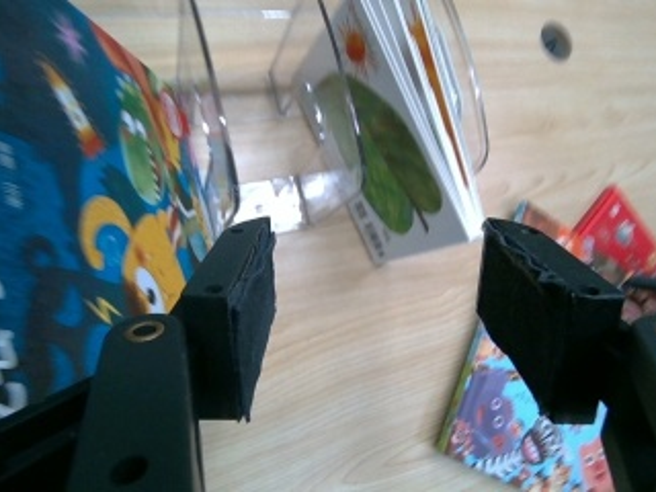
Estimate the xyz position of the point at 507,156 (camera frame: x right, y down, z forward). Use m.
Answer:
(0.194, -0.097, 0.477)

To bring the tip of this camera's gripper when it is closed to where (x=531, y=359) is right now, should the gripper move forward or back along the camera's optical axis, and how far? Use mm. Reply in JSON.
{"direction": "back", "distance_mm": 30}

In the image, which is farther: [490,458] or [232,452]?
[490,458]

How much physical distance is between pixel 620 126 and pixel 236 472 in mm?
582

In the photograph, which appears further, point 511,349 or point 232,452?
point 232,452

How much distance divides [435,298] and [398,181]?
14.8 cm

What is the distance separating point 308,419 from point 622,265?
1.293 ft

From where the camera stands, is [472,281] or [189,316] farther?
[472,281]

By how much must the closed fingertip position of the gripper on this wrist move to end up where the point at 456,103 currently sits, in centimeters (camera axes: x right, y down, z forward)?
(7.3, -9.6, 18.1)

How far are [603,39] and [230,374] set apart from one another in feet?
2.227

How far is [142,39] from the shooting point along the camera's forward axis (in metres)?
0.362

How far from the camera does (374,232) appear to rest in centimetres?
38.0

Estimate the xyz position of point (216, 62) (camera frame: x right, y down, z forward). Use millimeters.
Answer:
(-95, -158, 382)

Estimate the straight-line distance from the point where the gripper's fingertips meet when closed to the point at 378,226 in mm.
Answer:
260

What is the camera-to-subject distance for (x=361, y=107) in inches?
12.64

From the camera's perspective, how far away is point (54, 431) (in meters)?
0.064

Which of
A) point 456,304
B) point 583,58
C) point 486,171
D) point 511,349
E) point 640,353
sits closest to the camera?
point 640,353

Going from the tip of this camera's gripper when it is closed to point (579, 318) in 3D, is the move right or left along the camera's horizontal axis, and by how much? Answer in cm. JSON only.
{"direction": "right", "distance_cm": 2.9}

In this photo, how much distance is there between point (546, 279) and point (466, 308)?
1.209 ft

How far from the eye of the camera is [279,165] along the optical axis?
0.386 metres

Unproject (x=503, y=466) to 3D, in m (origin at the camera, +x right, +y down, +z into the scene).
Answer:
(0.157, 0.197, 0.392)

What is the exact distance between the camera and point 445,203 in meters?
0.287

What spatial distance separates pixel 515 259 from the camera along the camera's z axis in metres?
0.086

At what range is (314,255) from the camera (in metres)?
0.384

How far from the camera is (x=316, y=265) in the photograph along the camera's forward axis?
1.257 ft

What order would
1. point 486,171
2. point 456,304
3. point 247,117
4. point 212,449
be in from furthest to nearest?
point 486,171
point 456,304
point 247,117
point 212,449

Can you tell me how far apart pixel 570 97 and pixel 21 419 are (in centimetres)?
60.6
